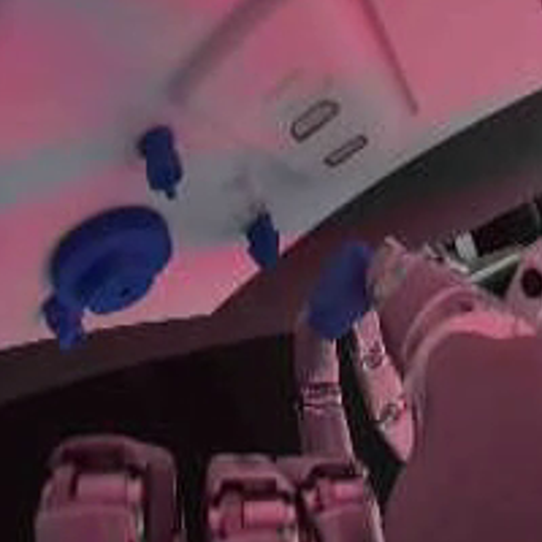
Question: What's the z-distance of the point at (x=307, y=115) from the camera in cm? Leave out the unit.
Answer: 16.4

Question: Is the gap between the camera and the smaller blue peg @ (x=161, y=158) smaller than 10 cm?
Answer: No

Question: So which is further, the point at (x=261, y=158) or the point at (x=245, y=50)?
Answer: point at (x=261, y=158)

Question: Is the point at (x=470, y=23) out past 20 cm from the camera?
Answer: No

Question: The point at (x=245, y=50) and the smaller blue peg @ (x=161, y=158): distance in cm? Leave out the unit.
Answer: 4.5

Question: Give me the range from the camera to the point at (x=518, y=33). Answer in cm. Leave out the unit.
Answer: 14.4

